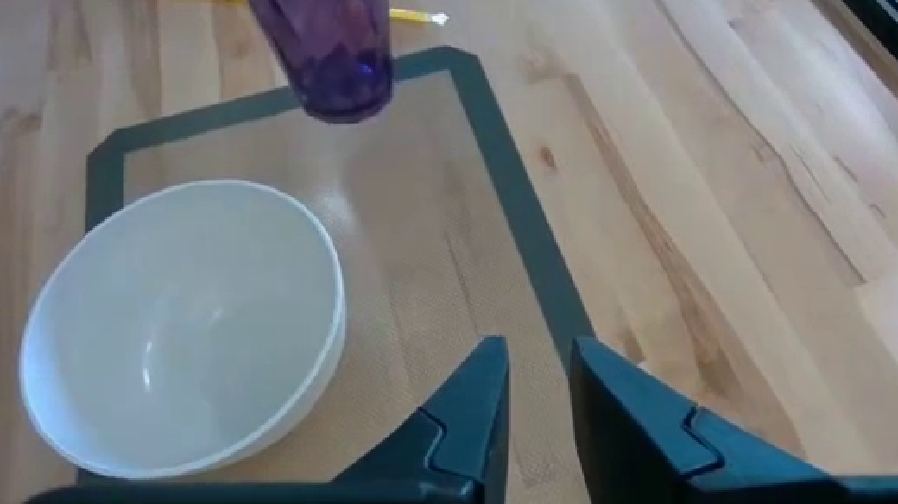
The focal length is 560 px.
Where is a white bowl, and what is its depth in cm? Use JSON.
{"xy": [185, 328], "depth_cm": 31.9}
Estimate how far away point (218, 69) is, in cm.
43.9
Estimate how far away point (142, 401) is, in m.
0.29
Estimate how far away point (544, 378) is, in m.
0.32
